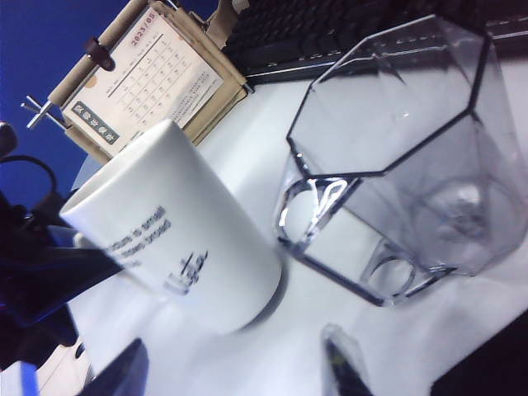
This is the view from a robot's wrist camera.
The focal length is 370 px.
1. How far is the beige desk calendar at x=169, y=72 from the end effector fingertips?
Options: 21 centimeters | 77 centimeters | 40 centimeters
40 centimeters
2. Advance the TCP 5 centimeters along its approach direction: would it remain short of the cup at x=157, y=208?
Options: Yes | No
Yes
3. Next target the black keyboard at x=283, y=40: what gripper-frame move gets the fingertips there? Give it in centimeters. Roughly is fine.
2 centimeters to the right, 2 centimeters up, 35 centimeters forward
4. What is the lateral distance, with direction, from the gripper tips to the cup at x=157, y=208?
Options: 5 centimeters to the left | 5 centimeters to the right
5 centimeters to the left
